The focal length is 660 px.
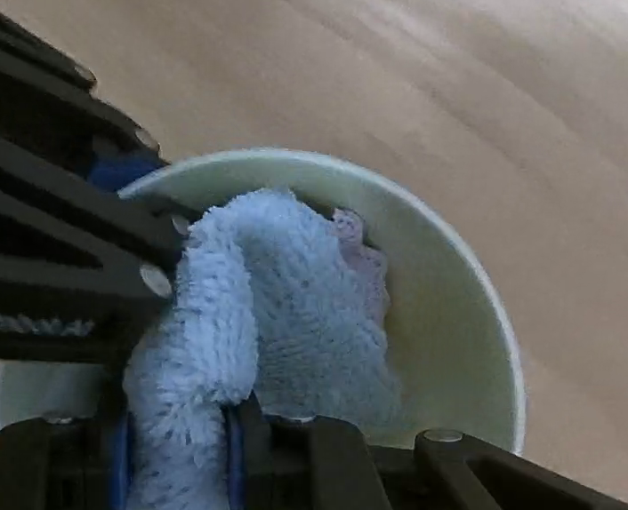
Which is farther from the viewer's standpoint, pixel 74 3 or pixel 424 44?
pixel 74 3

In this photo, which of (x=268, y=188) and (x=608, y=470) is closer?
(x=268, y=188)

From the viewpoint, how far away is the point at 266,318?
13.1cm

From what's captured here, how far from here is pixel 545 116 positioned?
0.629 ft

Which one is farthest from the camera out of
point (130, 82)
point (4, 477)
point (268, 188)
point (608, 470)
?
point (130, 82)

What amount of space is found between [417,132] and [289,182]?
67 mm

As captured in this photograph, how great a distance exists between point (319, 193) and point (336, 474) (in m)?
0.07

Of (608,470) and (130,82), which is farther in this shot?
(130,82)

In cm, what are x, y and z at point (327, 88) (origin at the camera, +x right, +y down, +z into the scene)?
(0.5, -5.2, 20.6)

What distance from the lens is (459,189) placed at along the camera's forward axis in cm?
19.1

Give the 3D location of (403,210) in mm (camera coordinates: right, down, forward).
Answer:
(19, -9, 141)

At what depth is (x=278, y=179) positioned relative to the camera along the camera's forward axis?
0.14 metres

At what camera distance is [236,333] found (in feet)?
0.38

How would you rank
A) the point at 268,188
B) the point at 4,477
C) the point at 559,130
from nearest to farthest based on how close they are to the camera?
the point at 4,477 < the point at 268,188 < the point at 559,130

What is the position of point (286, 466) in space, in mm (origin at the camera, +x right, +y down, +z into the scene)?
(-3, 32, 97)

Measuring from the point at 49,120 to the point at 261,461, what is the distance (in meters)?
0.09

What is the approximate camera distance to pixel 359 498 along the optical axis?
77 mm

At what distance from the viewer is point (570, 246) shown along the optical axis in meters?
0.18

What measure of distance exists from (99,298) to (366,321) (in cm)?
6.8

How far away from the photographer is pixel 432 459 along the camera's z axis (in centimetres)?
9.0

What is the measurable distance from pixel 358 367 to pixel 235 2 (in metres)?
0.14

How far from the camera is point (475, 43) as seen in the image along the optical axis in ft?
0.66
